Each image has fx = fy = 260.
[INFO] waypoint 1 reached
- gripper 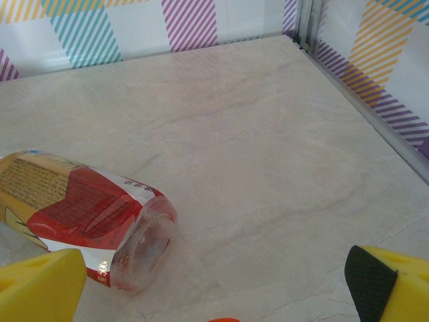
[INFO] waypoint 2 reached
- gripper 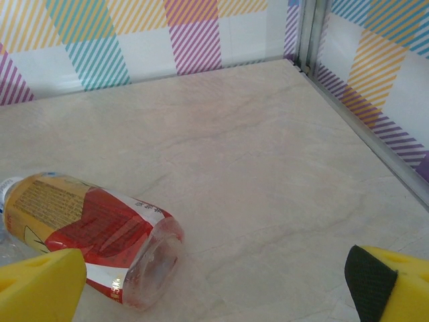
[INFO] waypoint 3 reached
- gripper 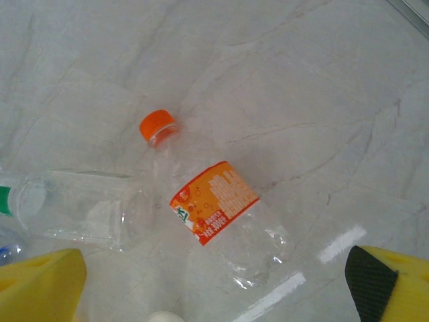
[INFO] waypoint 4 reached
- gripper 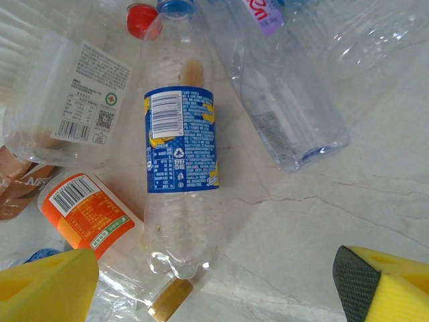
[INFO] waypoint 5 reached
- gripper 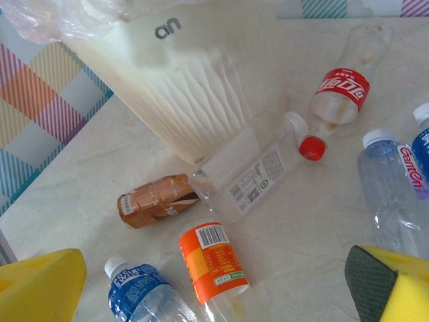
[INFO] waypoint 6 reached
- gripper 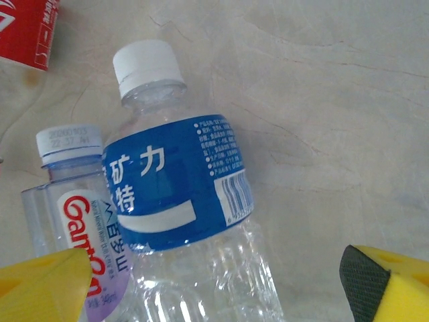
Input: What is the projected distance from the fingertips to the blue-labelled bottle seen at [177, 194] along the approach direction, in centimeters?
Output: 1.4
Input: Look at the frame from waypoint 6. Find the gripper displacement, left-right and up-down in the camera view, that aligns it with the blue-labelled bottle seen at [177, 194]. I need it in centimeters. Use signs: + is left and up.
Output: +1.4, +1.9
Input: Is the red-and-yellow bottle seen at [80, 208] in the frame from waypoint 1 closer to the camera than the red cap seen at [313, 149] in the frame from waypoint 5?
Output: Yes.
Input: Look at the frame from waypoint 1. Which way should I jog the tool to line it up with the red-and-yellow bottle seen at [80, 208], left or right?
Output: left
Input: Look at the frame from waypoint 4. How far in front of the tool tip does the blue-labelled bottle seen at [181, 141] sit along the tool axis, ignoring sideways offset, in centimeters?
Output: 10.7
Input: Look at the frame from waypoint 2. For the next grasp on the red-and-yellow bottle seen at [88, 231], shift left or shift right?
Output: left
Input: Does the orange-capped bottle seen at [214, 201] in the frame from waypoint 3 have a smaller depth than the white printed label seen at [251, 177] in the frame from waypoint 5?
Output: Yes.
